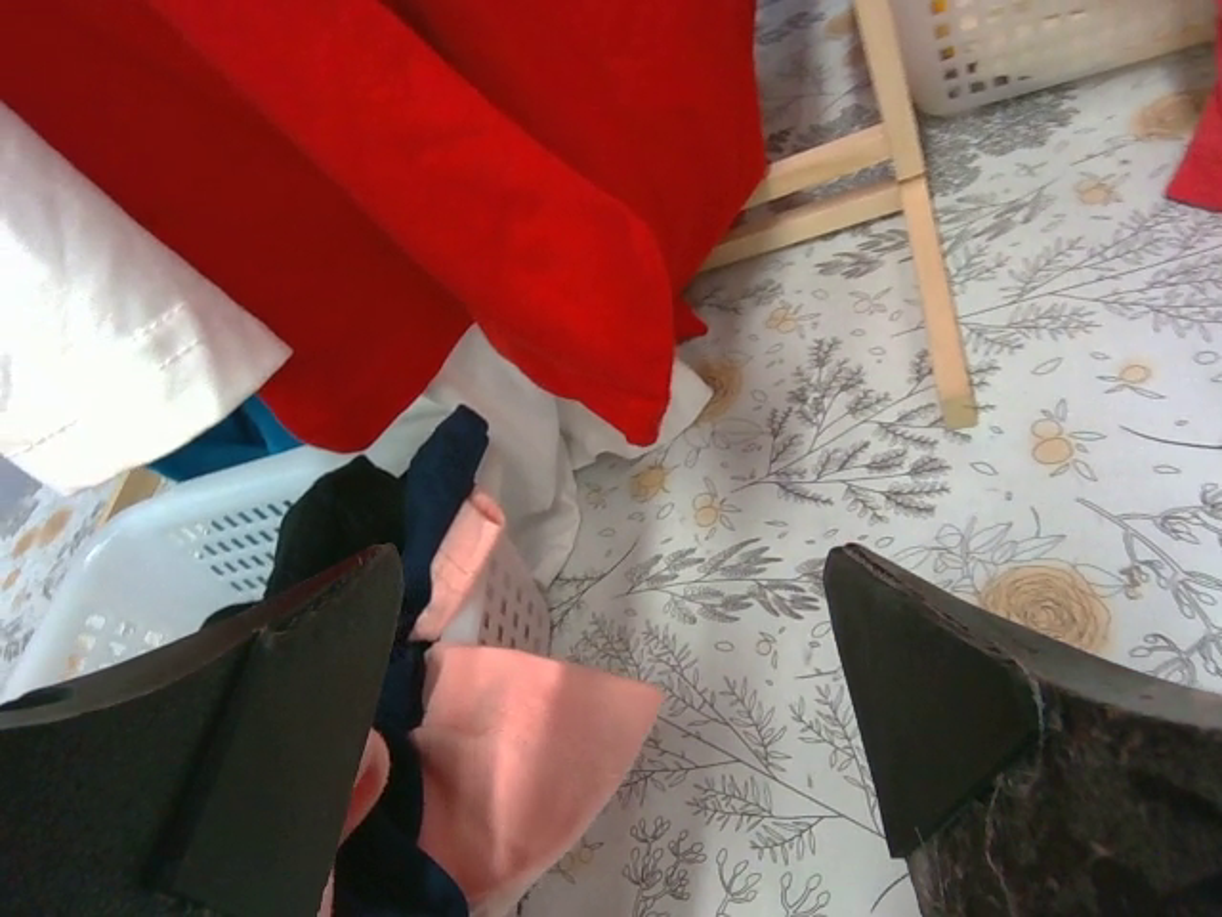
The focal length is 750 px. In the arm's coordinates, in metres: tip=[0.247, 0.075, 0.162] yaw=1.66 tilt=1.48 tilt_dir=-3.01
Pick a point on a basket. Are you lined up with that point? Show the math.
Basket: at (974, 52)
Spot straight below the gripper: (828, 742)
Error right in the image ≈ 0.126 m
Error up in the image ≈ 0.284 m
Image right, in the arm's axes = (cos(yaw), sin(yaw)) = (cos(1.66), sin(1.66)) = (-0.089, 0.996)
Image up, in the arm's axes = (-sin(yaw), cos(yaw)) = (-0.996, -0.089)
Move = error right × image right + error up × image up = 0.126 × (-0.089, 0.996) + 0.284 × (-0.996, -0.089) = (-0.294, 0.100) m
Target = tip + move = (0.247, 0.075) + (-0.294, 0.100) = (-0.047, 0.175) m
Length of the move = √((-0.294)² + 0.100²) = 0.311 m
Lined up (within 0.02 m)? 0.311 ≥ 0.02, so no
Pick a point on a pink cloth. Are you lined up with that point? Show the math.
Pink cloth: at (472, 535)
Spot straight below the gripper: (828, 742)
Error right in the image ≈ -0.072 m
Error up in the image ≈ 0.045 m
Image right, in the arm's axes = (cos(yaw), sin(yaw)) = (cos(1.66), sin(1.66)) = (-0.089, 0.996)
Image up, in the arm's axes = (-sin(yaw), cos(yaw)) = (-0.996, -0.089)
Move = error right × image right + error up × image up = -0.072 × (-0.089, 0.996) + 0.045 × (-0.996, -0.089) = (-0.038, -0.076) m
Target = tip + move = (0.247, 0.075) + (-0.038, -0.076) = (0.209, -0.001) m
Length of the move = √((-0.038)² + (-0.076)²) = 0.085 m
Lined up (within 0.02 m)? 0.085 ≥ 0.02, so no
